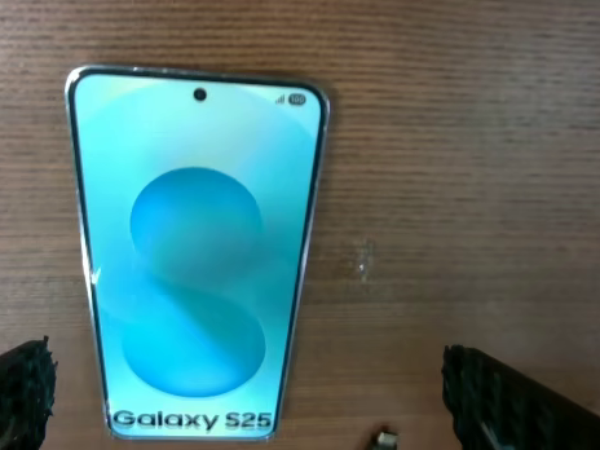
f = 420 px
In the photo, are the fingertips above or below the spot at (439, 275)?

below

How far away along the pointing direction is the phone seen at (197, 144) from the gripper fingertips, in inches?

1.9

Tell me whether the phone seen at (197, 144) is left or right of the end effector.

left

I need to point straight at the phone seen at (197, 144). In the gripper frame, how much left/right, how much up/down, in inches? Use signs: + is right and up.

[-0.6, 1.5]

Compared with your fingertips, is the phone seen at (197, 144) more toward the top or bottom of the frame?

top

